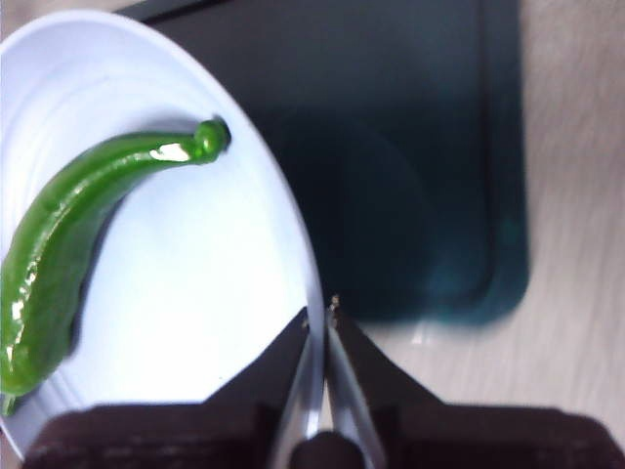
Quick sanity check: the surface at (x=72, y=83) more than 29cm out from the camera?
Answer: No.
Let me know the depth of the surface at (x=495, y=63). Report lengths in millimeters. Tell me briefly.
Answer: The distance between the lens and the surface at (x=495, y=63) is 163mm.
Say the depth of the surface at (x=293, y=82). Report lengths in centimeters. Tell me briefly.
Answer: From the viewpoint of this photo, the surface at (x=293, y=82) is 19.9cm away.
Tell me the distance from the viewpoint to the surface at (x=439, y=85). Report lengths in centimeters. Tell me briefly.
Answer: Relative to the camera, the surface at (x=439, y=85) sits at a depth of 17.3cm.
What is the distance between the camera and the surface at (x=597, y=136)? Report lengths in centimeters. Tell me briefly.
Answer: From the lens, the surface at (x=597, y=136) is about 15.5cm away.
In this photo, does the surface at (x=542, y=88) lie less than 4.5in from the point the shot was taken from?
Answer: No.
